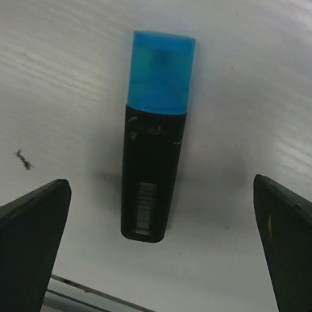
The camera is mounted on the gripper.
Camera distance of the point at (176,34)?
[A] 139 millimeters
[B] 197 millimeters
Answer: [A] 139 millimeters
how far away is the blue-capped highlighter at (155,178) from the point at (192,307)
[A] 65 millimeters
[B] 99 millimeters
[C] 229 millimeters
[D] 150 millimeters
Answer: [B] 99 millimeters
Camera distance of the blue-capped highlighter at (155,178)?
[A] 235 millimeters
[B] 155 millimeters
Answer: [B] 155 millimeters
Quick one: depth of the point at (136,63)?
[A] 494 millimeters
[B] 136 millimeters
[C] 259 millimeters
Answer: [B] 136 millimeters
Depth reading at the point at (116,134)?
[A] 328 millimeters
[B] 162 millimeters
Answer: [B] 162 millimeters
